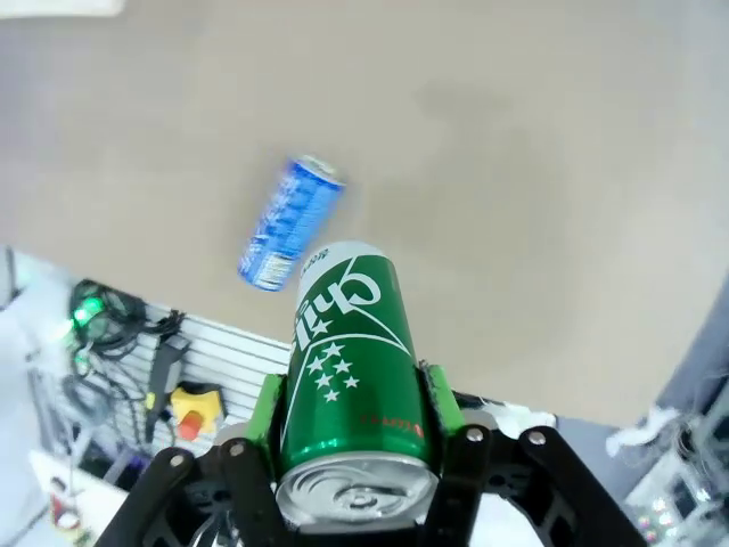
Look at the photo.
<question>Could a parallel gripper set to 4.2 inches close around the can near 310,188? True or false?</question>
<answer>True</answer>
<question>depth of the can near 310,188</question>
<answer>14.0 inches</answer>
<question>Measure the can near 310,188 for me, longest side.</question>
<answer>5.4 inches</answer>
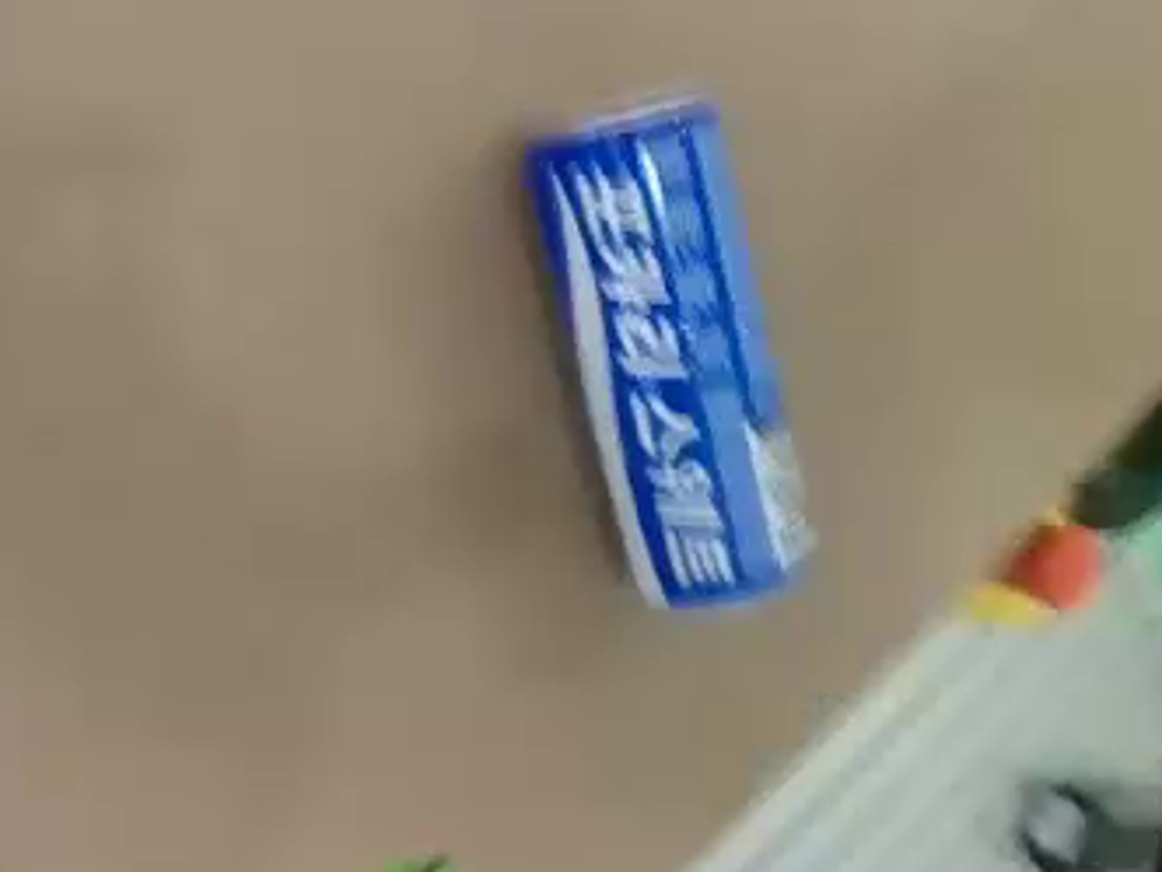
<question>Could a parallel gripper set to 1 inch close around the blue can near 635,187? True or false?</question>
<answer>False</answer>
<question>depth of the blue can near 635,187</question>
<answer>12.1 inches</answer>
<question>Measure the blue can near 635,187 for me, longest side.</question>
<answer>5.1 inches</answer>
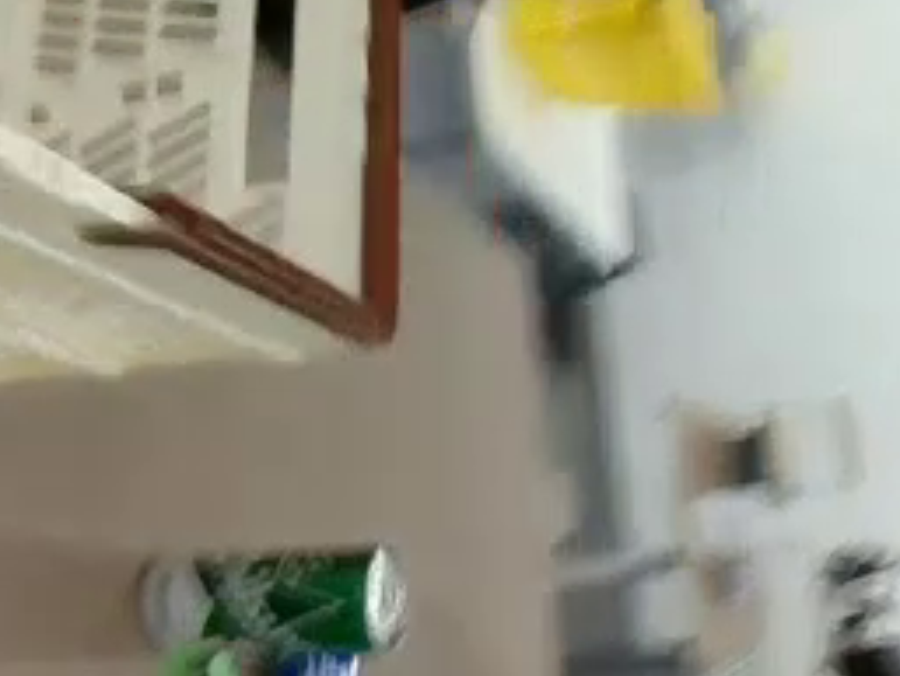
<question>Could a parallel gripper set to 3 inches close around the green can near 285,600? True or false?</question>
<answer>True</answer>
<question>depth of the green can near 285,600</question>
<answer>23.3 inches</answer>
